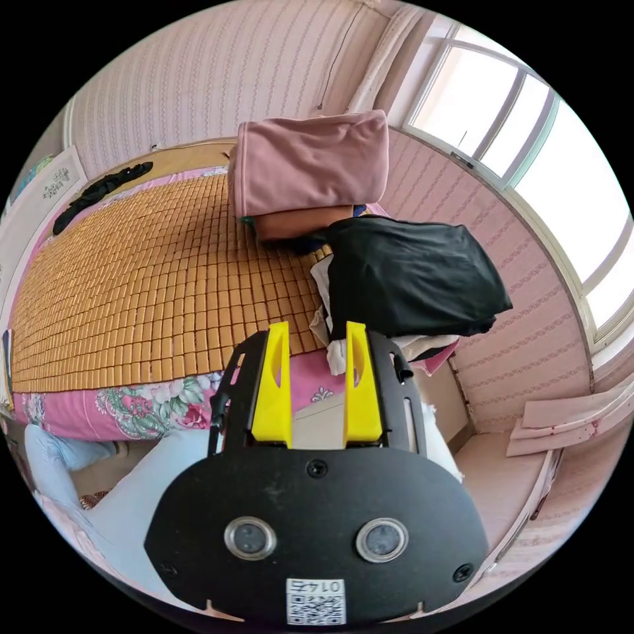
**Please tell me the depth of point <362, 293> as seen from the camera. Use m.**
0.288m, roughly.

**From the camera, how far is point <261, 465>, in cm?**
I'd say 4.4cm.

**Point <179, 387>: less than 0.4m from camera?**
yes

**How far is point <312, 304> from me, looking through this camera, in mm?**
Roughly 405mm.

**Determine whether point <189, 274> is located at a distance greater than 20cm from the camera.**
yes

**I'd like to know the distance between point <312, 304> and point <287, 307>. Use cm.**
Looks like 5.6cm.

